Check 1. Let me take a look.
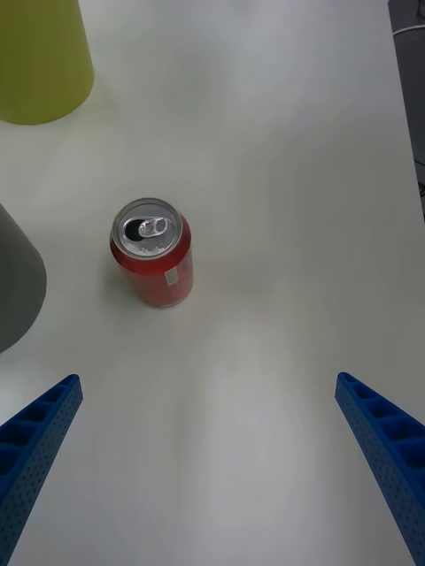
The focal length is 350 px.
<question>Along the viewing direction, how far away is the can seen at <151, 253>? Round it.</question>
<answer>approx. 11 in</answer>
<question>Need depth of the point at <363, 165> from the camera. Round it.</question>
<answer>approx. 18 in</answer>
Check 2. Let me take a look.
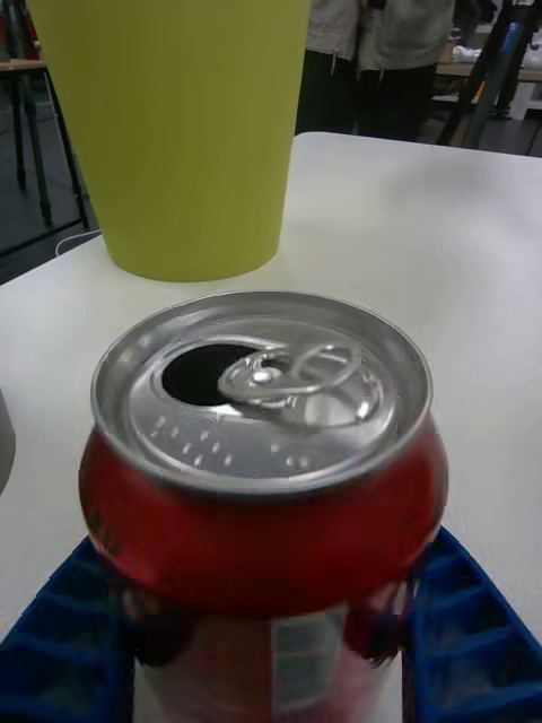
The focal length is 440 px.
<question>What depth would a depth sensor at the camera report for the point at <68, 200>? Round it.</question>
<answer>approx. 91 in</answer>
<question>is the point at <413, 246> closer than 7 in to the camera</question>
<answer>no</answer>
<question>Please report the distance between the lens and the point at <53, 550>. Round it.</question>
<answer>approx. 7 in</answer>
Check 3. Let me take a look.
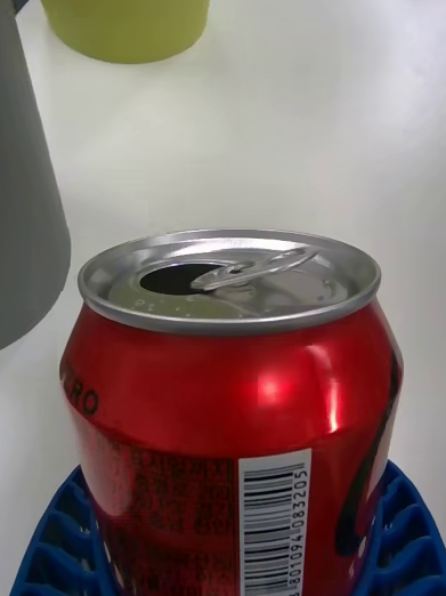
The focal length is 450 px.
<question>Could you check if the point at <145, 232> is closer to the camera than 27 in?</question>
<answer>yes</answer>
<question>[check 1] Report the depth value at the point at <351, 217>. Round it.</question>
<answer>approx. 17 in</answer>
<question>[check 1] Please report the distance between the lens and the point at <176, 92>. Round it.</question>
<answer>approx. 19 in</answer>
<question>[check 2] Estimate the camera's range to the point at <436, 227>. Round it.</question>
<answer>approx. 18 in</answer>
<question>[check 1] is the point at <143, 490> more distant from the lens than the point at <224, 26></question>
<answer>no</answer>
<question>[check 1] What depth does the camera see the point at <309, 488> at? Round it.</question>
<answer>approx. 13 in</answer>
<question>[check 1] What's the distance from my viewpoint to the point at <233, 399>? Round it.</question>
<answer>approx. 14 in</answer>
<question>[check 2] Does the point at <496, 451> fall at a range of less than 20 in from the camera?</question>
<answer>yes</answer>
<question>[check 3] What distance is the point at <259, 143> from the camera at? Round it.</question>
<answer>approx. 16 in</answer>
